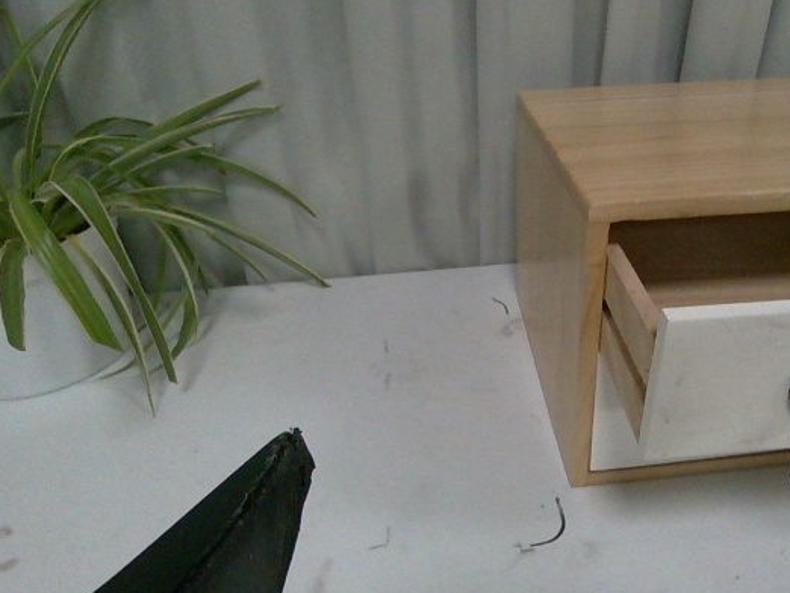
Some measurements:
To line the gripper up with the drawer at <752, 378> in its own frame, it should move 106 millimeters right and 87 millimeters down.
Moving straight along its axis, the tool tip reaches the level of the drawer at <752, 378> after 123 millimeters.
